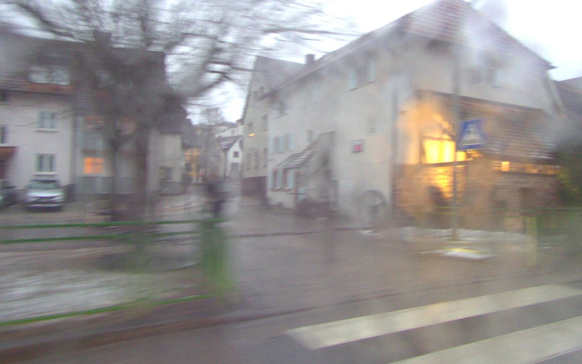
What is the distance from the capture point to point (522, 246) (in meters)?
9.47

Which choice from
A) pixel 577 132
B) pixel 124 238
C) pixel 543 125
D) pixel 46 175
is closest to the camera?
pixel 124 238

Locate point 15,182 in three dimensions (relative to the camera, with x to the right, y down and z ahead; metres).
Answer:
(-17.18, 0.00, 23.35)

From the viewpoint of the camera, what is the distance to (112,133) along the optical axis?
1193 centimetres

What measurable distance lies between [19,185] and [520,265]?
87.5 ft

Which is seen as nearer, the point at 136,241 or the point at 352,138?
the point at 136,241

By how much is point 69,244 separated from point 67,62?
11.8 ft

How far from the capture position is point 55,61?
19.5ft

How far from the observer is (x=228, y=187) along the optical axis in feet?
23.2

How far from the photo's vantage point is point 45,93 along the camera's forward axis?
2397 cm

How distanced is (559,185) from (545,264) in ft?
31.9

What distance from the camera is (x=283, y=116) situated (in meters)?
25.3

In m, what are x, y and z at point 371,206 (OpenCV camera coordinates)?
(3.47, 1.02, 17.37)

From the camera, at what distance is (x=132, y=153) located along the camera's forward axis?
21.6ft

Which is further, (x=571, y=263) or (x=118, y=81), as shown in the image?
(x=571, y=263)

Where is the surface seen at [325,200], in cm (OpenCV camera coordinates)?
(158, 83, 1836)

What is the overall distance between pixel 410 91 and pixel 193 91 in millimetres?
12079

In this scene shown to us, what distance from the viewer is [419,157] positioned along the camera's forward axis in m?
16.6

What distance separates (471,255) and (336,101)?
13130mm

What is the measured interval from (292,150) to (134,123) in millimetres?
17650

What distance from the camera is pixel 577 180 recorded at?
49.4 ft

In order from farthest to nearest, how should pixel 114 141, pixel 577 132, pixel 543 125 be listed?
pixel 543 125, pixel 577 132, pixel 114 141

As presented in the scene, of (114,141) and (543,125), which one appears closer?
(114,141)
